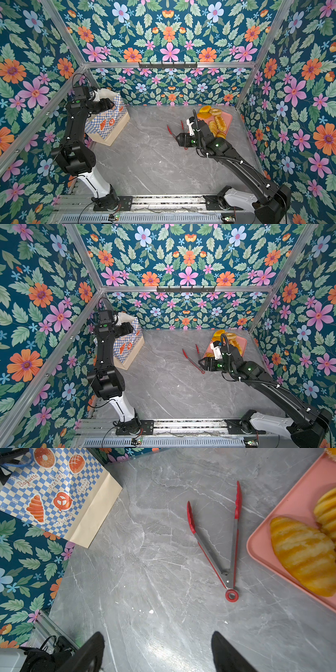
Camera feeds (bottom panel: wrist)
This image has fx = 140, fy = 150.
lateral correction for the fake bread near x=302, y=556 (centimetres; count right as positive): +23.3
fingertip plane to the fake bread near x=302, y=556 (centimetres): 13.0
